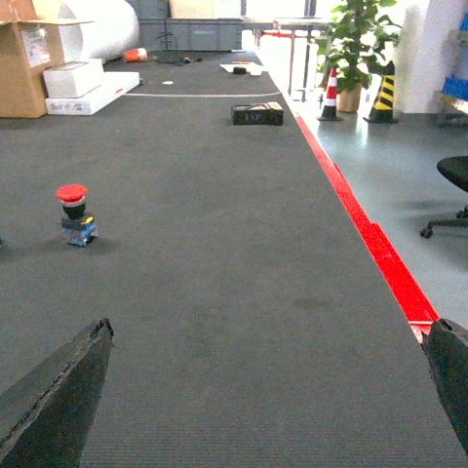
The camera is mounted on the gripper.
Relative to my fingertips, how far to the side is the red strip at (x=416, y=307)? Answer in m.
Right 0.201 meters.
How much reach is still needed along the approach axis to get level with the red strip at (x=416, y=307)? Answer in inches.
10.9 inches.
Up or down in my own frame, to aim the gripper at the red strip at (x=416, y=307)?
Down.
